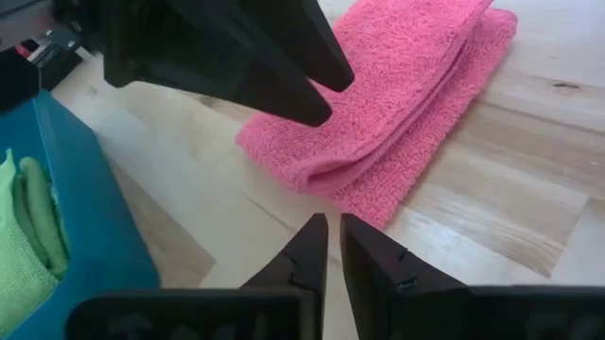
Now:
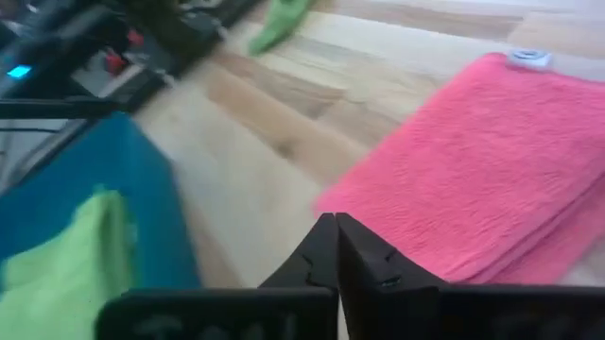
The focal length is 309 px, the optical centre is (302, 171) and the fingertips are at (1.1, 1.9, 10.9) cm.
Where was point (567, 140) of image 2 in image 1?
[433, 40]
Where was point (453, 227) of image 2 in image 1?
[351, 124]
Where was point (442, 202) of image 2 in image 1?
[344, 107]
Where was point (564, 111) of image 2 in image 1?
[431, 20]
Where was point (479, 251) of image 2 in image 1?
[370, 138]
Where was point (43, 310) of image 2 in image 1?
out of view
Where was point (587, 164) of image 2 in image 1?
[446, 53]
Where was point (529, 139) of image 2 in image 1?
[407, 45]
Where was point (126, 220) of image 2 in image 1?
[46, 182]
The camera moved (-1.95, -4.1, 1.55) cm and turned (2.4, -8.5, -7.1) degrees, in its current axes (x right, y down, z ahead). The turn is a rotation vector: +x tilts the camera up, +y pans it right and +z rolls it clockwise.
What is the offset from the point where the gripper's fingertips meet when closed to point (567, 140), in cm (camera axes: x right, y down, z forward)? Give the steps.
Match in image 1: (433, 40)
Lens distortion: small
With the camera's turn undone = (433, 40) rotated by (-2.4, 8.5, 7.1) degrees = (504, 66)
Shift in y = 66 - 140 = -74 px
Pixels from centre = 66 - 171 = -105 px
Depth = (focal length * move down - pixels from centre * move ahead) / shift = (309 * (-4.1) - (-105) * 1.55) / (-74) = (-1266.9 - (-162.75)) / (-74) = -1104.15 / (-74) = 14.9 cm
Right of the camera = (x - centre x) * depth / focal length = (567 - 302) * 14.9 / 309 = 12.8 cm
Down from the camera = (y - centre y) * depth / focal length = (140 - 171) * 14.9 / 309 = -1.5 cm
From the fingertips = (right, down, depth) - fingertips = (12.8, -1.5, 14.9) - (1.1, 1.9, 10.9) = (11.7, -3.4, 4.0) cm
Between the fingers? no
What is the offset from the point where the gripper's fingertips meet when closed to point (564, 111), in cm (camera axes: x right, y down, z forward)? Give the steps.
Match in image 1: (431, 20)
Lens distortion: small
With the camera's turn undone = (431, 20) rotated by (-2.4, 8.5, 7.1) degrees = (504, 45)
Shift in y = 45 - 111 = -66 px
Pixels from centre = 45 - 171 = -126 px
Depth = (focal length * move down - pixels from centre * move ahead) / shift = (309 * (-4.1) - (-126) * 1.55) / (-66) = (-1266.9 - (-195.3)) / (-66) = -1071.6 / (-66) = 16.2 cm
Right of the camera: about 13.9 cm
Down from the camera: about -3.2 cm
From the fingertips = (right, down, depth) - fingertips = (13.9, -3.2, 16.2) - (1.1, 1.9, 10.9) = (12.8, -5.1, 5.3) cm
Between the fingers? no
